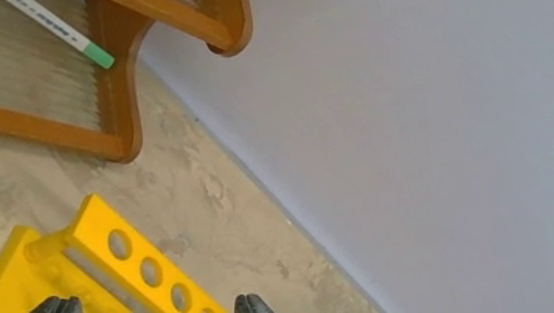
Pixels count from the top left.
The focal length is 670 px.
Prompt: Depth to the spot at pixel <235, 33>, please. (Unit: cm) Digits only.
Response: 51.8

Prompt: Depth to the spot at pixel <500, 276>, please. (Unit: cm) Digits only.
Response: 86.4

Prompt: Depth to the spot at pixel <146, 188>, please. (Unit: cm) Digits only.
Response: 61.8

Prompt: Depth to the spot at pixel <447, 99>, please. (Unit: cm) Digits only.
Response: 69.0

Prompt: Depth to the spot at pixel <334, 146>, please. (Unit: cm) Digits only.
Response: 75.2

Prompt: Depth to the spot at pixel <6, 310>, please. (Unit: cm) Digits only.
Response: 43.6

